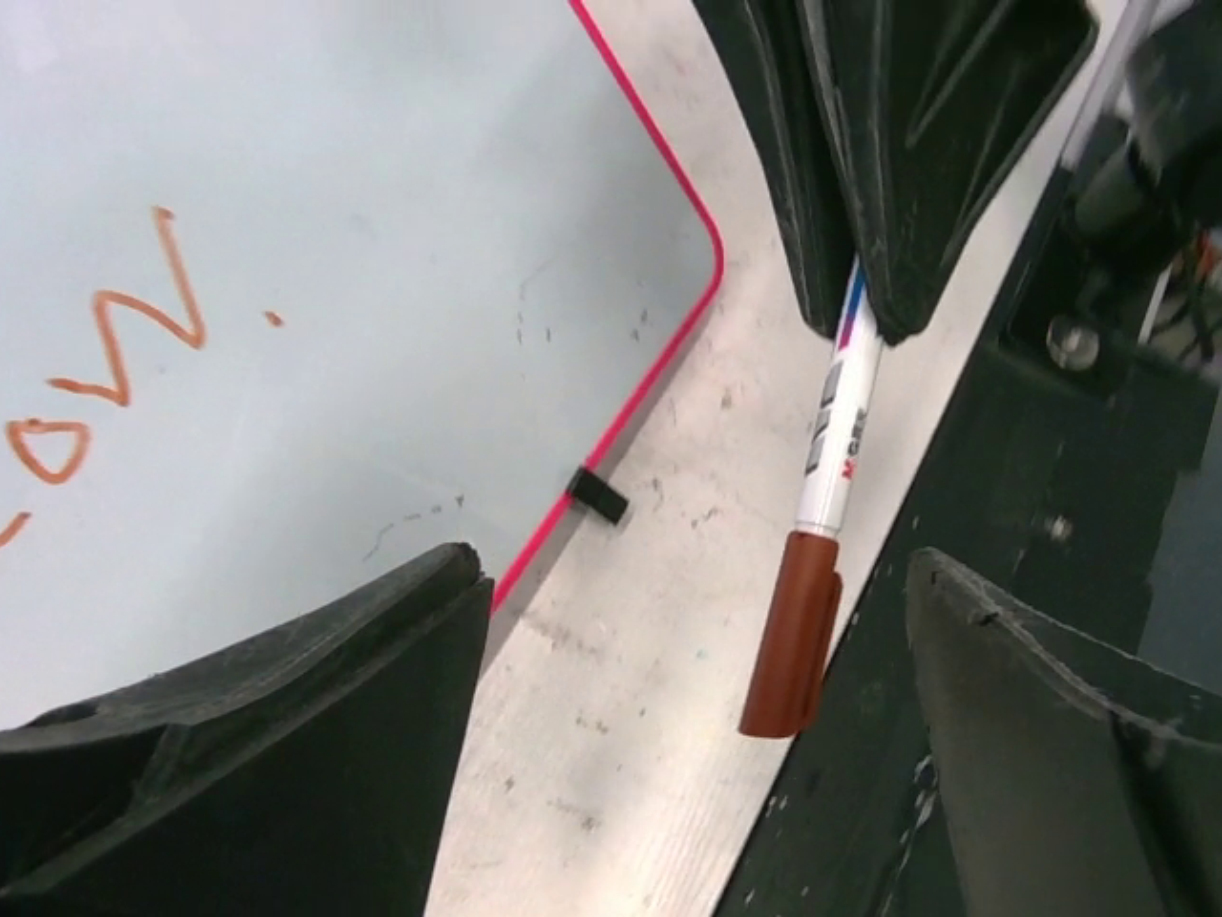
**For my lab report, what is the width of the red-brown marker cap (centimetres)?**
1.3 centimetres

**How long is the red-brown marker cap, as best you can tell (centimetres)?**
4.0 centimetres

